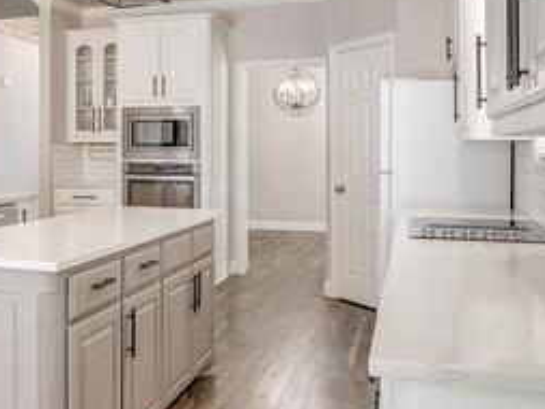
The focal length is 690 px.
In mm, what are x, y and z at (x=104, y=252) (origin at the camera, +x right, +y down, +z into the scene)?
(-573, 162, 2286)

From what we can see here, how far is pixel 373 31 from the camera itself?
5.10 meters

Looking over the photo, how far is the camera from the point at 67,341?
2155 millimetres

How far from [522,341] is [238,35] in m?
5.36

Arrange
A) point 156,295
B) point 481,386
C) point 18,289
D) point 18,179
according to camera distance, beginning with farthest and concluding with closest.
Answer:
point 18,179, point 156,295, point 18,289, point 481,386

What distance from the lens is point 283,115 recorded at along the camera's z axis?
949 centimetres

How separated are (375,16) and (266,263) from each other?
2860 millimetres

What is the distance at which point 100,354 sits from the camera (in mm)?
2369

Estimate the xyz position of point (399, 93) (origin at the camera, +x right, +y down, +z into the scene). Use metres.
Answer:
(0.73, -0.67, 4.17)

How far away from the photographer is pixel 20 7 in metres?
6.26

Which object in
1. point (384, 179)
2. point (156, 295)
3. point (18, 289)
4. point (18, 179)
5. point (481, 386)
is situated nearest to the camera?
point (481, 386)

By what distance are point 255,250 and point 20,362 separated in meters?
5.71

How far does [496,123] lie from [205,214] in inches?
66.7

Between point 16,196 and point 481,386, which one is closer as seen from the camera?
point 481,386

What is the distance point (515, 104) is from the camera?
65.5 inches

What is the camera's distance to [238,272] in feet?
21.2

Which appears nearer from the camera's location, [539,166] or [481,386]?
[481,386]

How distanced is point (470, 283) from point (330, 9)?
401cm

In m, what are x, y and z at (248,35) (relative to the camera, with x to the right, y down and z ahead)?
(-0.23, -1.58, 6.32)

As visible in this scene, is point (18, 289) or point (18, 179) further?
point (18, 179)

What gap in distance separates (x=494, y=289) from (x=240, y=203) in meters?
4.66

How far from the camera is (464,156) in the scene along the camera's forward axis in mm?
4115

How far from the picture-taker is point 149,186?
18.7 ft
